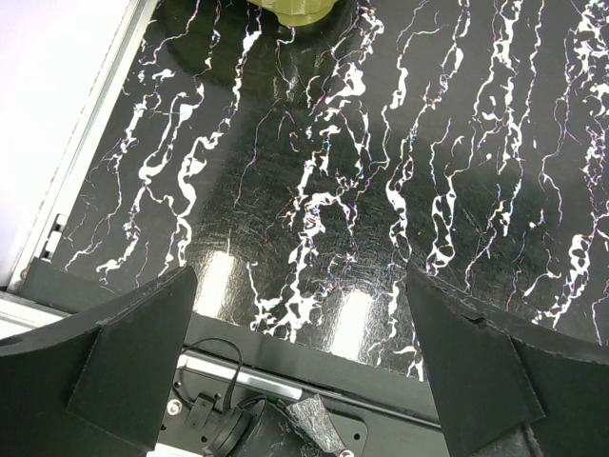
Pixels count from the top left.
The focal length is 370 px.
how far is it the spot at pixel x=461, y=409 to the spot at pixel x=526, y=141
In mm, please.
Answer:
I get 415 millimeters.
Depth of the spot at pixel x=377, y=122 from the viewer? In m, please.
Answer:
About 0.412 meters.
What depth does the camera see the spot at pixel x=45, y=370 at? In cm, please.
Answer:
Maybe 6.4 centimeters.
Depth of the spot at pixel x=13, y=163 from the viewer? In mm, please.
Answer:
Looks like 348 millimeters.
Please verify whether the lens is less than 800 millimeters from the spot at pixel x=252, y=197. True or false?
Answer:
true
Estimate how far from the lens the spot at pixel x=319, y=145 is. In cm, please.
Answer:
Close to 40.3 centimeters.
